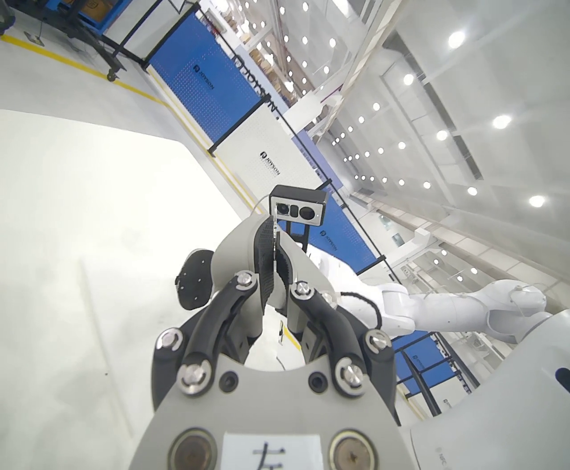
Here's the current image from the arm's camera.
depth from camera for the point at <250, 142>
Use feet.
9.6 ft
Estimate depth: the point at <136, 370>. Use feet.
0.7 ft
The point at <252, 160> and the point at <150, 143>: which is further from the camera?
the point at <252, 160>
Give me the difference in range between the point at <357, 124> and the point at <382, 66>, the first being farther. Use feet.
5.7 ft
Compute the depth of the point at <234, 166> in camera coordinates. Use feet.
10.1 ft
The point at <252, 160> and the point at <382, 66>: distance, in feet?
13.4 ft
